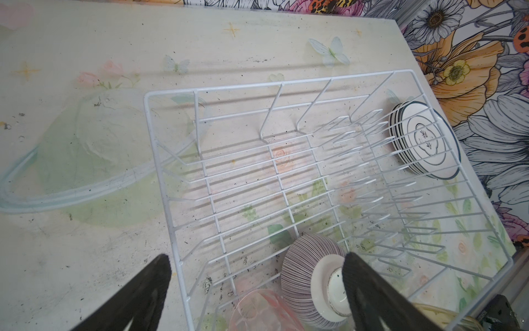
Query: What's the approach-axis offset to the dish rack at [289, 166] from the fingertips? Answer in centimeters. Tell me briefly.
Result: 23.8 centimeters.
Query: How far left or right should I steer the arm to line up with the dish rack at [289, 166]? Answer in centimeters. Tell me briefly.
Result: For the dish rack at [289, 166]: 6.2 centimeters right.
